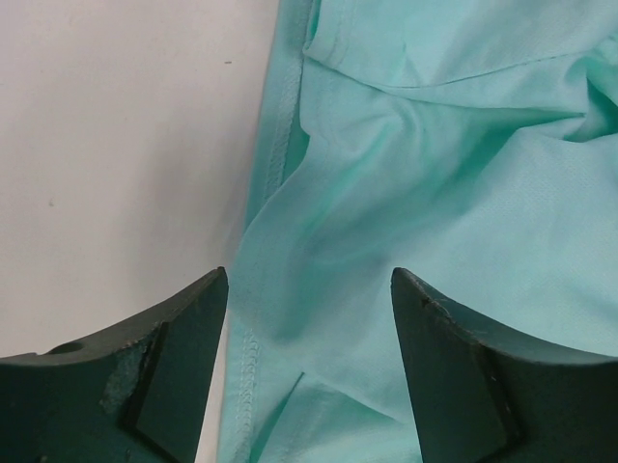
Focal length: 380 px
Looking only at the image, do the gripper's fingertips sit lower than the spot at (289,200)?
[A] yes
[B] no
[A] yes

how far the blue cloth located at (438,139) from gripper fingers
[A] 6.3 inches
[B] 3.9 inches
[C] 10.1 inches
[B] 3.9 inches

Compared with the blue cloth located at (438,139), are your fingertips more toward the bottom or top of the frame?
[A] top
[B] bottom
[B] bottom

